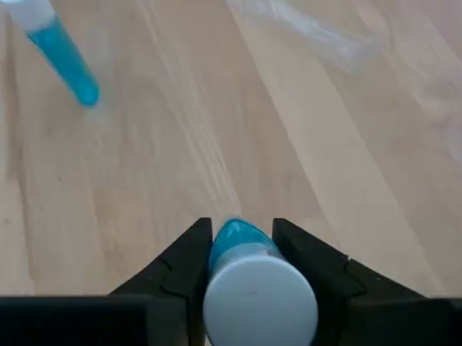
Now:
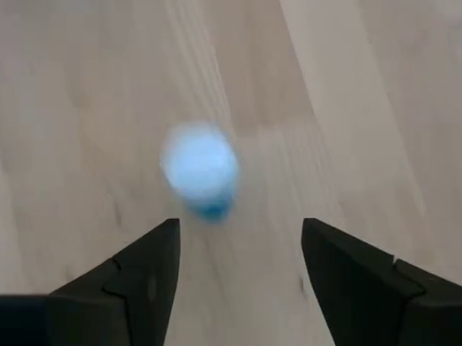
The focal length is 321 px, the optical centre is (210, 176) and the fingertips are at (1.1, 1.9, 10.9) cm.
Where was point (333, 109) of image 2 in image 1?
[336, 199]
